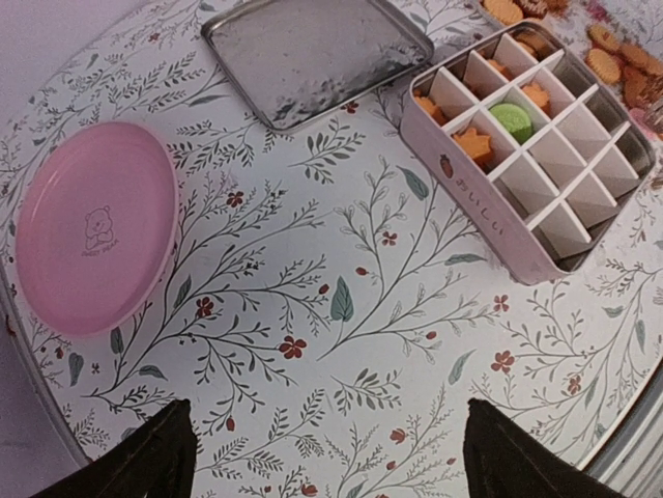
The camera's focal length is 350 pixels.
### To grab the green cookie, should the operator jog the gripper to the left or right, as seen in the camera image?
Right

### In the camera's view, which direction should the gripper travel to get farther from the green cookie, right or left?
Left

